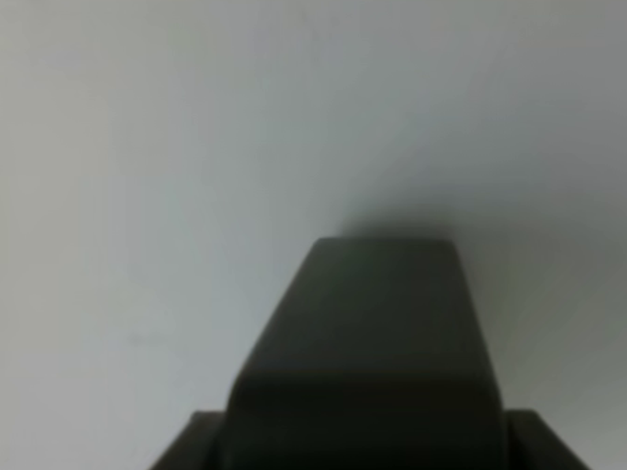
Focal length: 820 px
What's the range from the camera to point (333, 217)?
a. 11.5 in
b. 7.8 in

b

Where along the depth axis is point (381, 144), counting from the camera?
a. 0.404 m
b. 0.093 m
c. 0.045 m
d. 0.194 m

d

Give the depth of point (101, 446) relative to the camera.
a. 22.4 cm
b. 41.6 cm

a

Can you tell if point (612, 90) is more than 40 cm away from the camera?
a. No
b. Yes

a

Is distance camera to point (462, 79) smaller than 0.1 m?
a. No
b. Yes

a

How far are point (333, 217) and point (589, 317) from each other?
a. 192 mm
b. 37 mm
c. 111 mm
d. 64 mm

d

